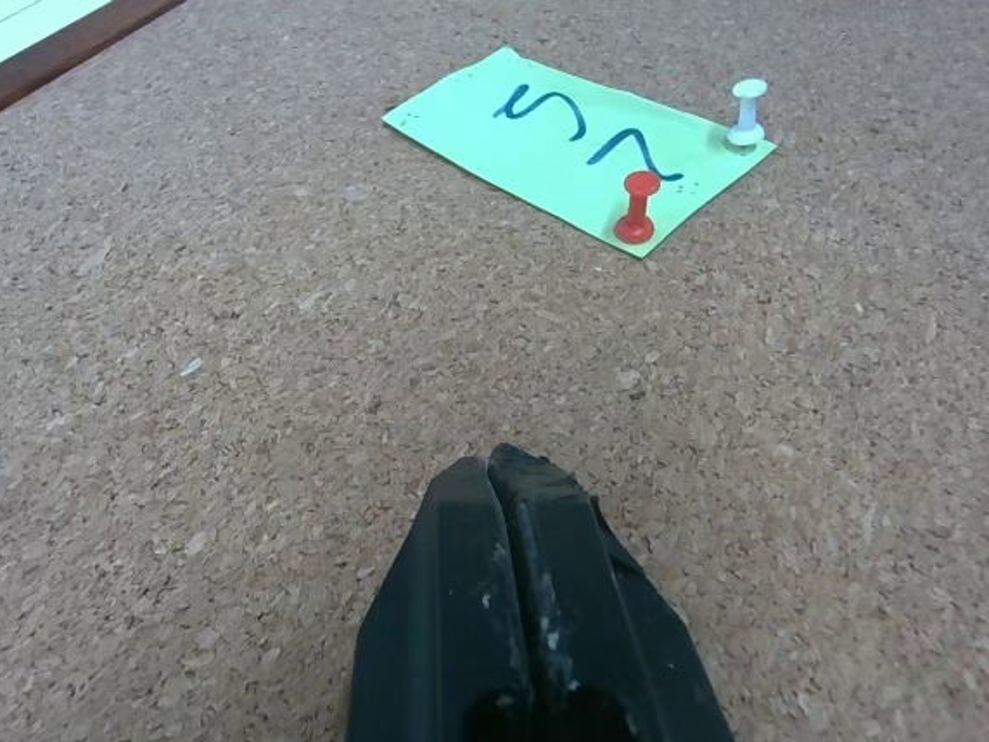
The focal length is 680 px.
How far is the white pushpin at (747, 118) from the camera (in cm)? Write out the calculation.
Real span ~ 1.4 cm
Opposite edges: (745, 146), (750, 79)
Span in pixels = sqrt((750 - 745)**2 + (146 - 79)**2) = 67 px
Distance from the camera = focal length * real span / span in pixels = 680 * 1.4 / 67 = 14.2 cm
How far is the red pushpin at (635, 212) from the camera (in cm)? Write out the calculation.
Real span ~ 1.4 cm
Opposite edges: (632, 243), (641, 169)
Span in pixels = sqrt((641 - 632)**2 + (243 - 169)**2) = 75 px
Distance from the camera = focal length * real span / span in pixels = 680 * 1.4 / 75 = 12.7 cm
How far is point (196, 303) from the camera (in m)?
0.13
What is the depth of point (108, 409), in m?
0.12
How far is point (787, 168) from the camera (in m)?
0.15
